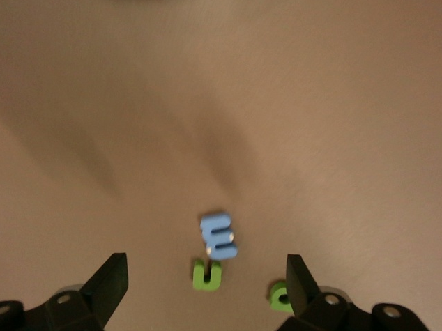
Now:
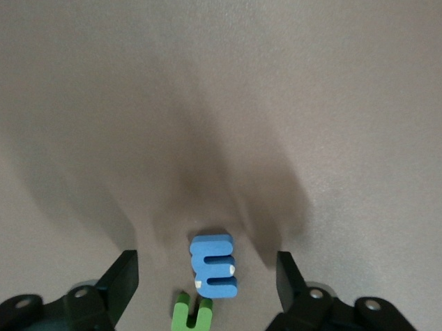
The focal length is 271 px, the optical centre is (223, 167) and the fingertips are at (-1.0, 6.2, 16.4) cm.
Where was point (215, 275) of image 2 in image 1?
[220, 242]
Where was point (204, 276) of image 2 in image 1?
[212, 244]
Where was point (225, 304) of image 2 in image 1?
[229, 263]
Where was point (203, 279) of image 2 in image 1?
[212, 246]
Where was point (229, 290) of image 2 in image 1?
[231, 252]
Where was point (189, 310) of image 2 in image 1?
[205, 271]
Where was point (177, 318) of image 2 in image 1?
[196, 278]
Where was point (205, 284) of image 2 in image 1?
[213, 250]
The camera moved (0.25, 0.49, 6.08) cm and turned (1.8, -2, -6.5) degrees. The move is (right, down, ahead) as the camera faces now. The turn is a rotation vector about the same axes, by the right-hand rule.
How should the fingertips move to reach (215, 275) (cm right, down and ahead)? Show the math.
In image 1: (220, 242)
Lens distortion: small
With the camera's turn undone = (220, 242) rotated by (-1.8, 2, 6.5) degrees = (220, 251)
Parallax in y = 251 - 275 = -24 px
Pixels from centre = 251 - 167 = 84 px
Depth = (focal length × move down - pixels from centre × move ahead) / parallax = (271 × 0.49 - 84 × 6.08) / (-24) = (132.79 - 510.72) / (-24) = -377.93 / (-24) = 15.7 cm
Right of the camera = (x - centre x) × depth / focal length = (215 - 223) × 15.7 / 271 = -0.5 cm
Down from the camera = (y - centre y) × depth / focal length = (275 - 167) × 15.7 / 271 = 6.3 cm
From the fingertips = (right, down, depth) - fingertips = (-0.5, 6.3, 15.7) - (-1.0, 6.2, 16.4) = (0.5, 0.1, -0.7) cm
Would the fingertips close on that exact spot? yes
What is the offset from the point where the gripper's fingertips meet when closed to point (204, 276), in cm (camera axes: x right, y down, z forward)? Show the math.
In image 1: (212, 244)
Lens distortion: small
With the camera's turn undone = (212, 244) rotated by (-1.8, 2, 6.5) degrees = (212, 252)
Parallax in y = 252 - 276 = -24 px
Pixels from centre = 252 - 167 = 85 px
Depth = (focal length × move down - pixels from centre × move ahead) / parallax = (271 × 0.49 - 85 × 6.08) / (-24) = (132.79 - 516.8) / (-24) = -384.01 / (-24) = 16.0 cm
Right of the camera = (x - centre x) × depth / focal length = (204 - 223) × 16.0 / 271 = -1.1 cm
Down from the camera = (y - centre y) × depth / focal length = (276 - 167) × 16.0 / 271 = 6.4 cm
From the fingertips = (right, down, depth) - fingertips = (-1.1, 6.4, 16.0) - (-1.0, 6.2, 16.4) = (-0.1, 0.2, -0.4) cm
Would the fingertips close on that exact spot? yes
